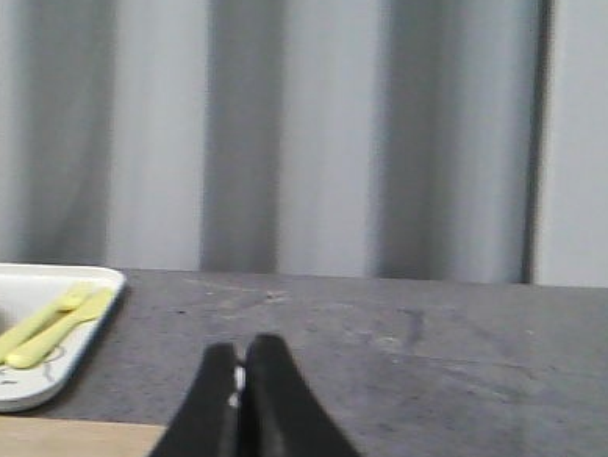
From the viewpoint of this photo, the spot at column 491, row 420 is 51 cm away.
Of the spot at column 377, row 99 and the spot at column 374, row 381, the lower depth value goes to the spot at column 374, row 381.
The spot at column 322, row 188 appears at a camera distance of 80 cm.
Measured in 3D, the distance from the spot at column 61, row 144 to the spot at column 116, row 385 is 35 cm.
